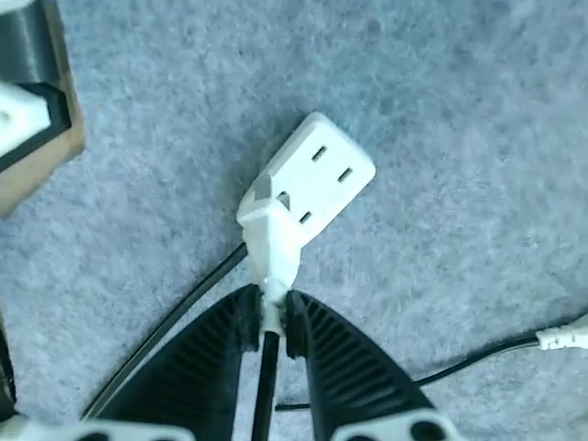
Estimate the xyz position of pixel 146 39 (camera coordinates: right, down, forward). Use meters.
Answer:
(-0.054, -0.063, 0.143)

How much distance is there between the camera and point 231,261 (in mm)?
175

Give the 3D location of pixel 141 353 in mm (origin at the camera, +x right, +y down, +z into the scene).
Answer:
(-75, 61, 193)

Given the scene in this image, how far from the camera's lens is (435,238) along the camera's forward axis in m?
0.18

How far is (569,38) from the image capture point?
149 mm

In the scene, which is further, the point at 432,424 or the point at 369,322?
the point at 369,322

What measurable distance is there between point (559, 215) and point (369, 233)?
0.08 m

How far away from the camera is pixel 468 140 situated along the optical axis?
16.1 centimetres

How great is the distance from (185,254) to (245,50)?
85 mm

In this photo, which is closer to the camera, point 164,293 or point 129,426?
point 129,426

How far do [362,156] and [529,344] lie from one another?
12.9 cm

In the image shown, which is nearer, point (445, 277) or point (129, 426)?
point (129, 426)

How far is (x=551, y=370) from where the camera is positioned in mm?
207

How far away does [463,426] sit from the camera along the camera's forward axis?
21.9 centimetres

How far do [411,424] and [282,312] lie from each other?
0.06m

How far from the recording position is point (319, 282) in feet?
0.60

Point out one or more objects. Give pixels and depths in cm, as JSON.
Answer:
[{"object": "outlet socket", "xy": [308, 184], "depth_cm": 14.6}]

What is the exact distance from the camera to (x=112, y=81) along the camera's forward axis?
0.15m
